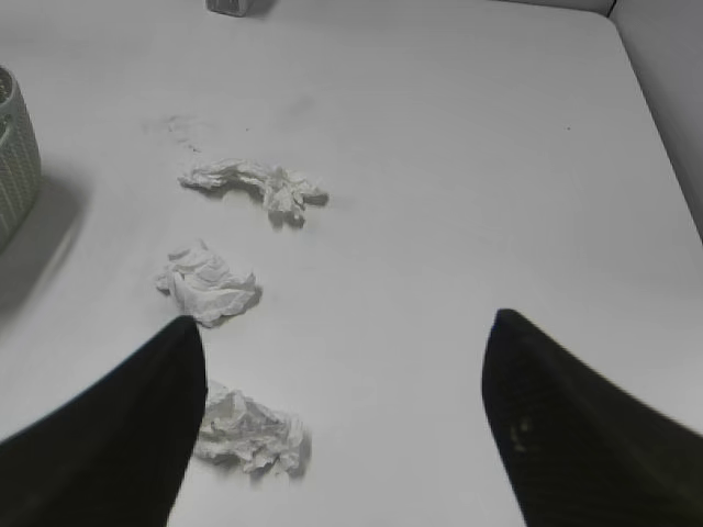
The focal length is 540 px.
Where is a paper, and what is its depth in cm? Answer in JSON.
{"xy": [199, 280], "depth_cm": 36.8}
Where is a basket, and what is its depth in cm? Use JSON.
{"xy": [20, 165], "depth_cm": 34.3}
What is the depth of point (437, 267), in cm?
38.3
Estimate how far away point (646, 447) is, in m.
0.070
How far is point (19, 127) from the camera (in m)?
0.341
